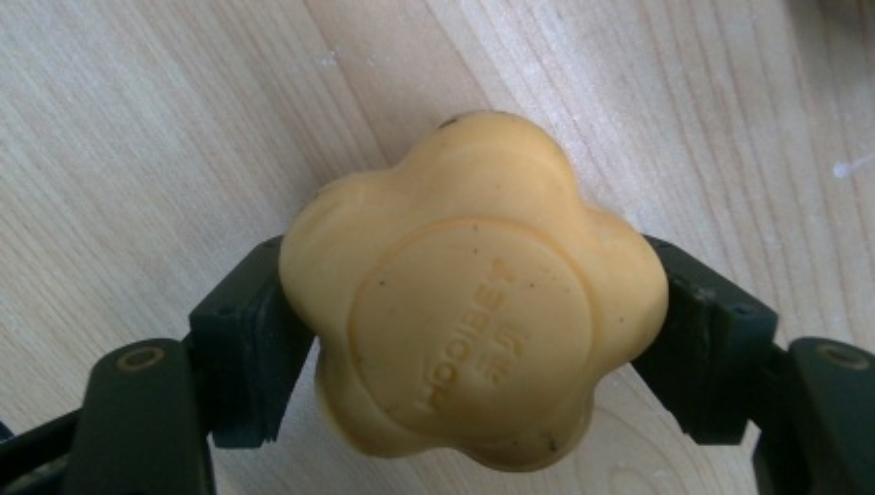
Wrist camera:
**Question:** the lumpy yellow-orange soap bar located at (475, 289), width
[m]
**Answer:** Probably around 0.051 metres.

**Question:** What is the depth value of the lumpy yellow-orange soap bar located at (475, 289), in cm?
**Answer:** About 6.0 centimetres from the camera.

